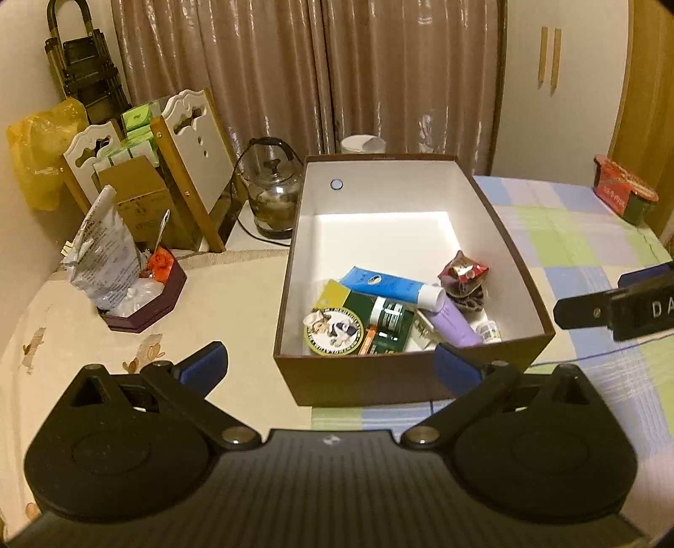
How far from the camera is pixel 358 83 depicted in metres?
1.29

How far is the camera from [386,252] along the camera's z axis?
1.554 feet

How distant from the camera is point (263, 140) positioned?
914 millimetres

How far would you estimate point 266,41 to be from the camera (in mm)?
1108

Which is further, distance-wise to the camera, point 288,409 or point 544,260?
point 288,409

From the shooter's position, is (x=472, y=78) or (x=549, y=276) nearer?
(x=549, y=276)

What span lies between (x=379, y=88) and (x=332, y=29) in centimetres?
35.7

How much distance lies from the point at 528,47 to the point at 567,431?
1.39 m

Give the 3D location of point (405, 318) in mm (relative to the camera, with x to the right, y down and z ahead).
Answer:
(81, 54, 332)

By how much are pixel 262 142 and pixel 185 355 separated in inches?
26.22

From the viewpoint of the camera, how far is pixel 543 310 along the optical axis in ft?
0.79

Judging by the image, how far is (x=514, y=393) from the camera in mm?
77

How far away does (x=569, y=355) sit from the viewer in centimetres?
31.4

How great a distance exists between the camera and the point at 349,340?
13.10 inches

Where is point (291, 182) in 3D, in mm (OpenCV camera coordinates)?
(-126, -271, 961)

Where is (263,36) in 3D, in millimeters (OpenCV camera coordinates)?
(-297, -1026, 1085)

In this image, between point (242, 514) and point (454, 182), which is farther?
point (454, 182)

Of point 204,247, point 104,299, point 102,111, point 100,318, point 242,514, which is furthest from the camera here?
point 102,111

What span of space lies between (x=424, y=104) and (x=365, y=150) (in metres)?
1.05

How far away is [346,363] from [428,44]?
1.44 meters

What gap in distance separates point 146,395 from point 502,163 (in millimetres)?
1618

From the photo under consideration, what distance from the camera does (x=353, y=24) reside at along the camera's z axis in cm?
108.8

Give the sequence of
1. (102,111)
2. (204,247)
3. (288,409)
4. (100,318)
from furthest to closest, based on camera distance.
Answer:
(102,111), (204,247), (100,318), (288,409)
